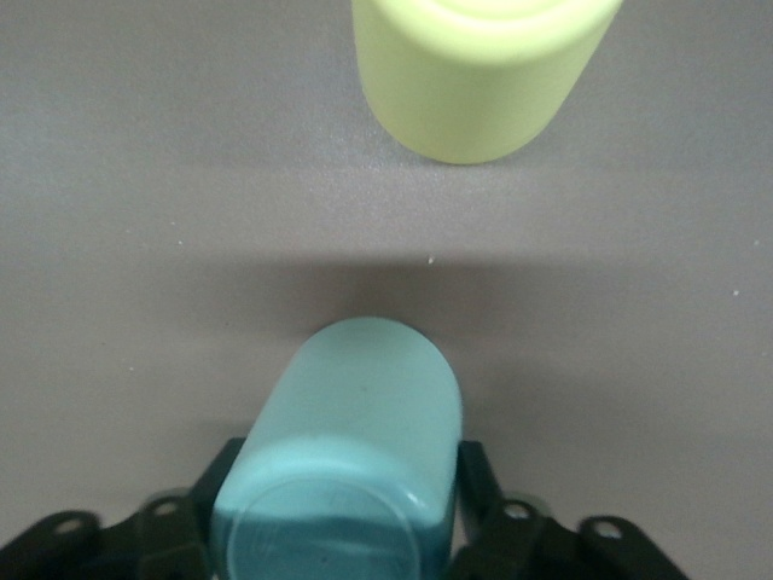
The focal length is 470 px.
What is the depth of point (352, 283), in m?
0.177
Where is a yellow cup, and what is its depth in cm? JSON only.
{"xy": [465, 79], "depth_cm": 9.9}
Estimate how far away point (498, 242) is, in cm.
17.1
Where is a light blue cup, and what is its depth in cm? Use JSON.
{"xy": [336, 492], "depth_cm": 10.6}
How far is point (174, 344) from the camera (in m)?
0.185
